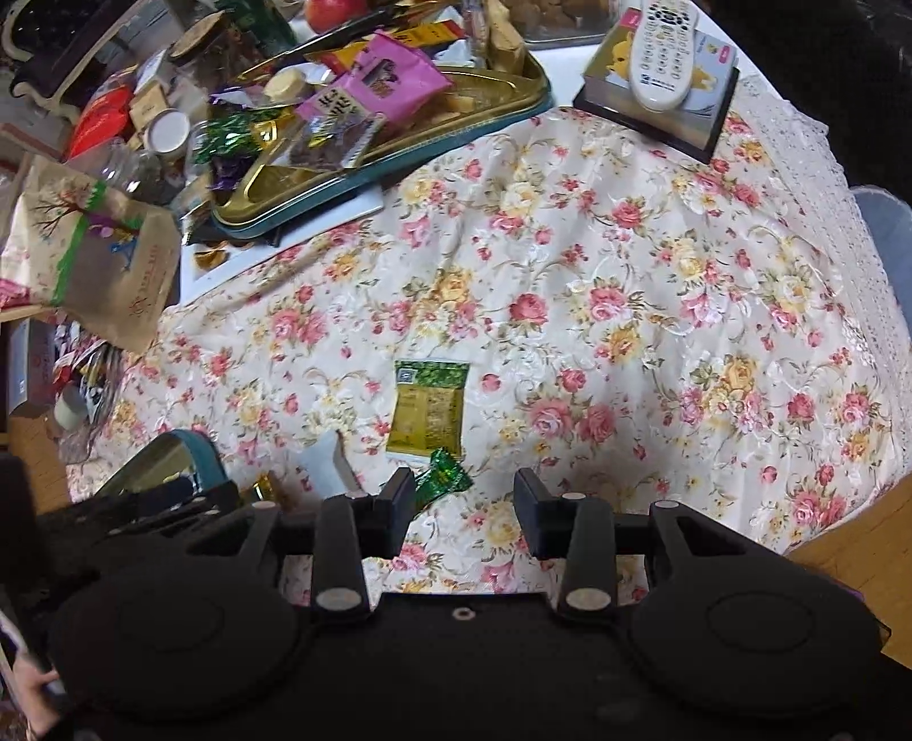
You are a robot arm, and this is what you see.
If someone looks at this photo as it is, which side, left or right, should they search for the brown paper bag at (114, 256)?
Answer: Left
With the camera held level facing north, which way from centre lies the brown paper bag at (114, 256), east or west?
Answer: West
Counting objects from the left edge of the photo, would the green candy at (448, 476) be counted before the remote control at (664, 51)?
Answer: Yes
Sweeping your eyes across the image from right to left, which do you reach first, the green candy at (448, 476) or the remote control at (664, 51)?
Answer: The remote control
